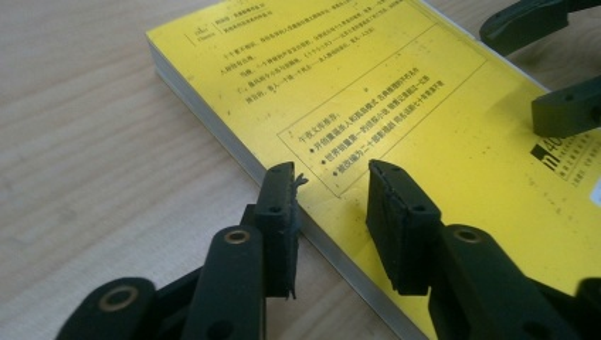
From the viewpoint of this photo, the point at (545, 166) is 13 centimetres away.
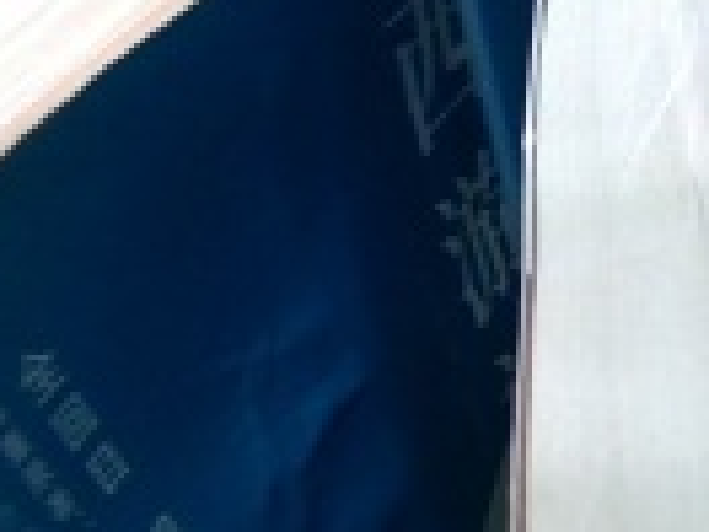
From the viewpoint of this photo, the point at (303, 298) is 16 centimetres away.
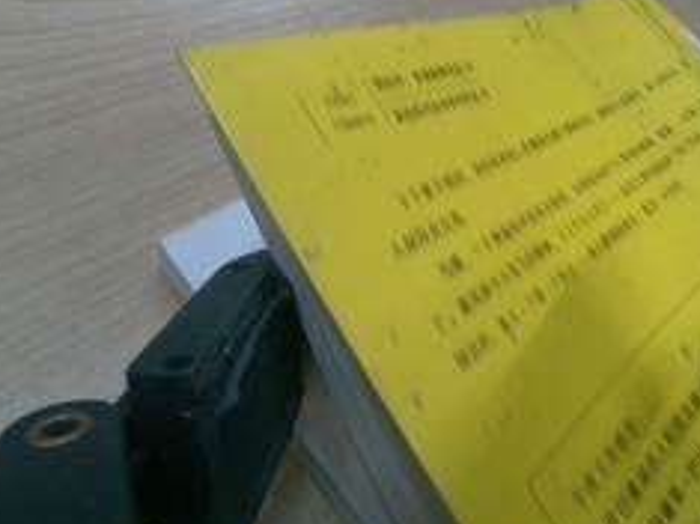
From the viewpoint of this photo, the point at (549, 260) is 10 centimetres away.
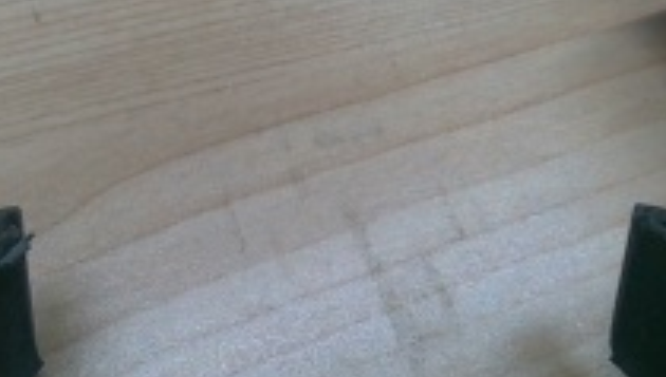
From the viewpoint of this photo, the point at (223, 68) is 13 centimetres away.
